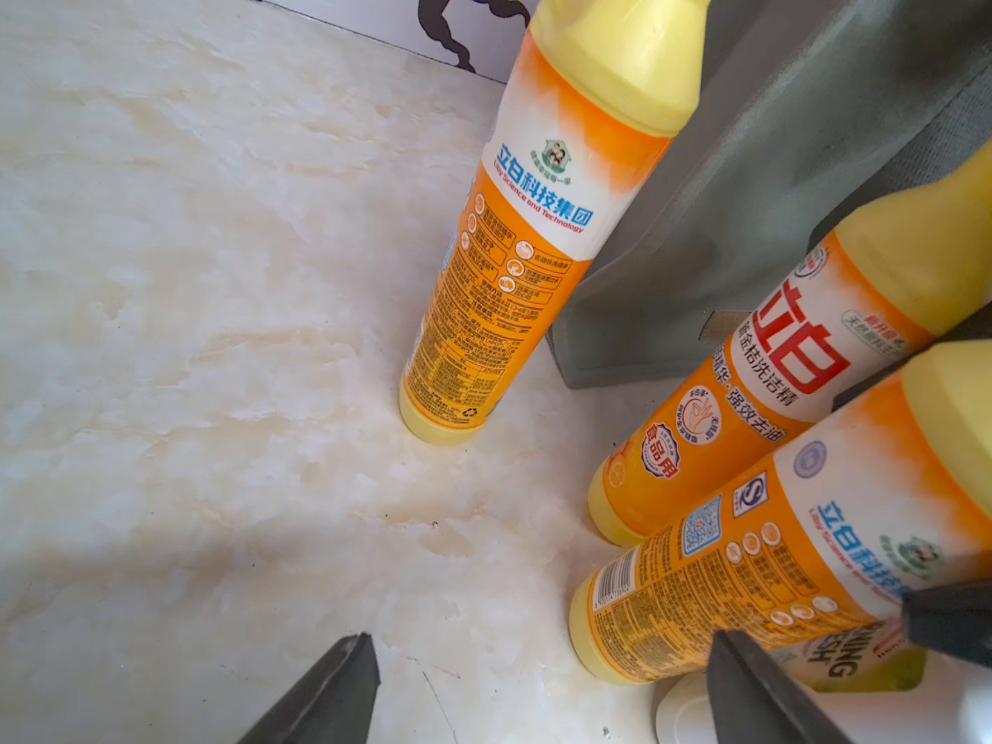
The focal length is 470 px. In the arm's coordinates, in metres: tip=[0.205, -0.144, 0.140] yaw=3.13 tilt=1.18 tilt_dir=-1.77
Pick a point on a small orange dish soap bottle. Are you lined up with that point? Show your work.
Small orange dish soap bottle: at (805, 546)
Going straight down, the gripper lands at: (406, 727)
Error right in the picture ≈ 0.077 m
Error up in the picture ≈ 0.031 m
Picture right, in the arm's axes = (cos(yaw), sin(yaw)) = (cos(3.13), sin(3.13)) = (-1.000, 0.012)
Picture up, in the arm's axes = (-sin(yaw), cos(yaw)) = (-0.012, -1.000)
Move = error right · picture right + error up · picture up = 0.077 · (-1.000, 0.012) + 0.031 · (-0.012, -1.000) = (-0.077, -0.030) m
Target = tip + move = (0.205, -0.144) + (-0.077, -0.030) = (0.128, -0.174) m
Length of the move = √((-0.077)² + (-0.030)²) = 0.083 m
Lined up (within 0.02 m)? 0.083 ≥ 0.02, so no
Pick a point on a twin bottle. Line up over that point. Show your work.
Twin bottle: at (791, 388)
Going straight down, the gripper lands at: (406, 727)
Error right in the picture ≈ 0.098 m
Error up in the picture ≈ 0.092 m
Picture right, in the arm's axes = (cos(yaw), sin(yaw)) = (cos(3.13), sin(3.13)) = (-1.000, 0.012)
Picture up, in the arm's axes = (-sin(yaw), cos(yaw)) = (-0.012, -1.000)
Move = error right · picture right + error up · picture up = 0.098 · (-1.000, 0.012) + 0.092 · (-0.012, -1.000) = (-0.099, -0.091) m
Target = tip + move = (0.205, -0.144) + (-0.099, -0.091) = (0.106, -0.235) m
Length of the move = √((-0.099)² + (-0.091)²) = 0.134 m
Lined up before moving (within 0.02 m)? 0.134 ≥ 0.02, so no
